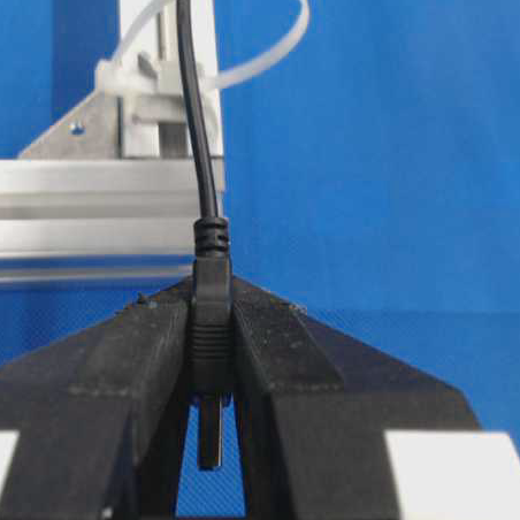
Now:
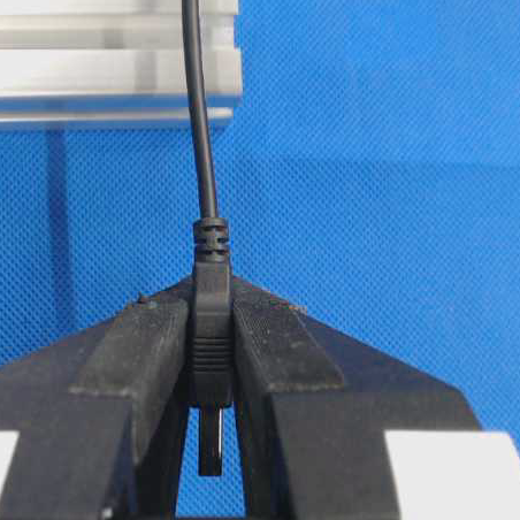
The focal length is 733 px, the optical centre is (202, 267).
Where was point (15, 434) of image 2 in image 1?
on the gripper
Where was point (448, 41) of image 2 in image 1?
[398, 213]
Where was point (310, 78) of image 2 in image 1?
[285, 244]
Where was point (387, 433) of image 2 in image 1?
on the gripper
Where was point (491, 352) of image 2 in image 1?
hidden
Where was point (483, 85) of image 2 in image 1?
[431, 247]
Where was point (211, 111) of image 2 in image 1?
hidden
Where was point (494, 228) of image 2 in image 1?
[452, 366]
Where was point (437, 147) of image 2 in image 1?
[397, 299]
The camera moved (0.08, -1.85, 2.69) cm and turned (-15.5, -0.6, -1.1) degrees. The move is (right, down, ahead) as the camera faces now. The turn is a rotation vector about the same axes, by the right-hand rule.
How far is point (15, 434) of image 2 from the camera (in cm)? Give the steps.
In image 1: it moves with the camera, so can't triangulate
Depth: about 6.8 cm
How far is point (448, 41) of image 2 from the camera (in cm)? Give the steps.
In image 1: (398, 213)
Lens distortion: small
Without the rotation = (398, 213) rotated by (15.5, 0.6, 1.1) degrees = (421, 8)
Disparity in y = 8 - 41 = -33 px
Pixels from centre = 8 - 267 = -259 px
Depth = (focal length * move down - pixels from centre * move ahead) / disparity = (733 * (-1.85) - (-259) * 2.69) / (-33) = (-1356.05 - (-696.71)) / (-33) = -659.34 / (-33) = 20.0 cm
